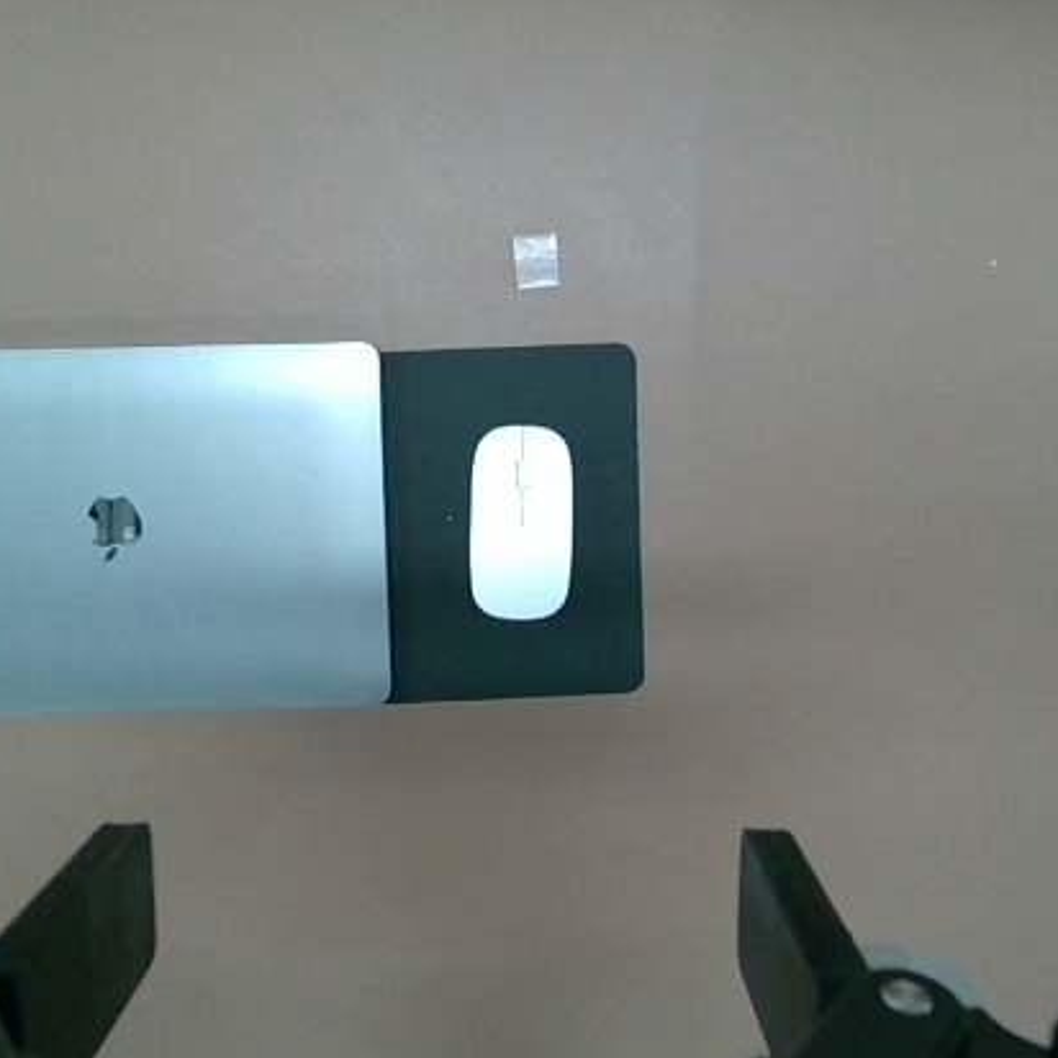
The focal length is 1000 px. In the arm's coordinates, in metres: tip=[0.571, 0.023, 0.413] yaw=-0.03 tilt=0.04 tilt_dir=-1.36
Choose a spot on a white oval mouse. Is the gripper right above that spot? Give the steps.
White oval mouse: pixel (522, 522)
Going straight down, the gripper lands at: (488, 493)
Error right in the image ~ 0.021 m
Error up in the image ~ -0.017 m
Image right, in the arm's axes = (cos(yaw), sin(yaw)) = (cos(-0.03), sin(-0.03)) = (1.000, -0.030)
Image up, in the arm's axes = (-sin(yaw), cos(yaw)) = (0.030, 1.000)
Move = error right * image right + error up * image up = 0.021 * (1.000, -0.030) + (-0.017) * (0.030, 1.000) = (0.020, -0.018) m
Goal = tip + move = (0.571, 0.023) + (0.020, -0.018) = (0.591, 0.005) m
Distance to move = sqrt(0.020**2 + (-0.018)**2) = 0.027 m
Lined up (within 0.02 m)? 0.027 >= 0.02, so no
